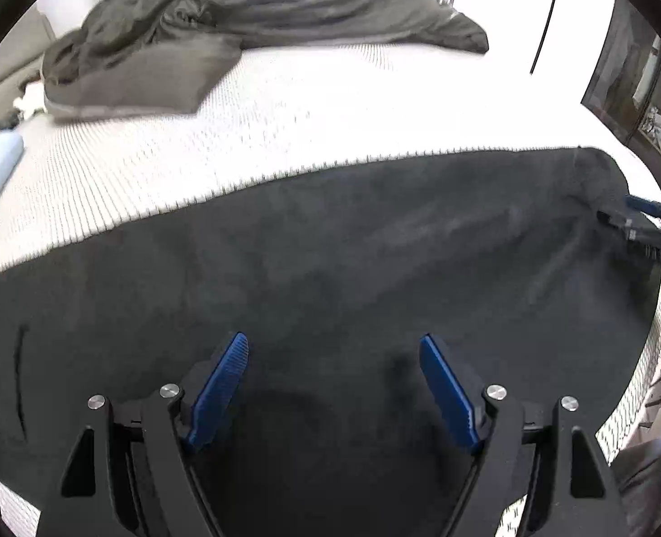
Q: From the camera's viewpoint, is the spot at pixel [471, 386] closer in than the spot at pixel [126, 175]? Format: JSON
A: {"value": true}
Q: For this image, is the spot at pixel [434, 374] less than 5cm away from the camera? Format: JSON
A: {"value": false}
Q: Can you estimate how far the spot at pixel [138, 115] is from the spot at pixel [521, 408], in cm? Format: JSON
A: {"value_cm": 58.6}
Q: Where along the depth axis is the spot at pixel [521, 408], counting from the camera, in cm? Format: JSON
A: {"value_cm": 6.1}
